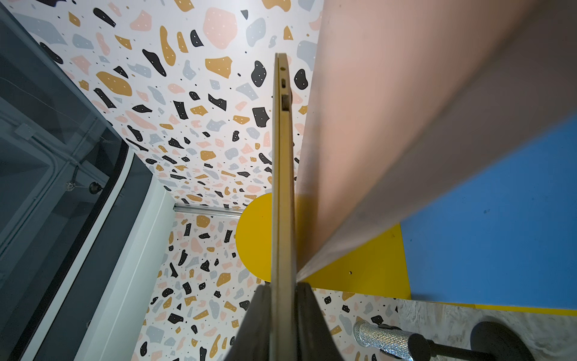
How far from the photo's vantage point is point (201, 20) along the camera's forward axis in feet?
1.02

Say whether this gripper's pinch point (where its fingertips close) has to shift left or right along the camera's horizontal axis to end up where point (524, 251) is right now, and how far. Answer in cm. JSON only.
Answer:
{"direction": "right", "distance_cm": 27.9}

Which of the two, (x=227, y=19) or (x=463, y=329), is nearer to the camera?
(x=227, y=19)

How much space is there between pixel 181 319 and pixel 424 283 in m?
0.82

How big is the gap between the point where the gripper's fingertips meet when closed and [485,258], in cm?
33.7

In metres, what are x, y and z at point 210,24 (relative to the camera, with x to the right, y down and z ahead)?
(-0.114, -0.222, 0.311)

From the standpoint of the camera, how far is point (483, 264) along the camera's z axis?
281 mm

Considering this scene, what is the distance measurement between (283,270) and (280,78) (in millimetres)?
94

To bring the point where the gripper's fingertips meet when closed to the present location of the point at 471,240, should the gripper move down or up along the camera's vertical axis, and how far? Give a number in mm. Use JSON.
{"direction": "down", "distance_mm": 35}

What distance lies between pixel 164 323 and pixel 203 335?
156mm

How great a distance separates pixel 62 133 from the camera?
5.780ft

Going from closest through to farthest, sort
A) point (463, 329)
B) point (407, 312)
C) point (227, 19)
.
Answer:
point (227, 19)
point (463, 329)
point (407, 312)

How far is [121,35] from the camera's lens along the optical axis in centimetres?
35.3

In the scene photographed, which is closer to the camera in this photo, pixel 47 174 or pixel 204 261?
pixel 204 261

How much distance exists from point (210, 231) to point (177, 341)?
0.38 meters

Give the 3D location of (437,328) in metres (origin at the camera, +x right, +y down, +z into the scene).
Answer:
(0.408, 0.370, 0.539)

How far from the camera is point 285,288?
71 millimetres

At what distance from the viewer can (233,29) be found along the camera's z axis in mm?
313

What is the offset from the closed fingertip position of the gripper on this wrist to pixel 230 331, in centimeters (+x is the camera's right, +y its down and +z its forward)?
(-20.1, 47.3, 65.3)

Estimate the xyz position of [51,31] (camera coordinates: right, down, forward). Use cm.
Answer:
(-41.8, -24.8, 36.2)

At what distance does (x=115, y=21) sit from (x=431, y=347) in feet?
2.50

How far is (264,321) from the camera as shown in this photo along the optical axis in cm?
6.3

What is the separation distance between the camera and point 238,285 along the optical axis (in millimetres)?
815

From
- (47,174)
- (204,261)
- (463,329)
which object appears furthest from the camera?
(47,174)

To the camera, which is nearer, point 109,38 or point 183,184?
point 109,38

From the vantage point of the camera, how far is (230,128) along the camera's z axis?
506 millimetres

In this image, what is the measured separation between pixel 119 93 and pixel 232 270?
674mm
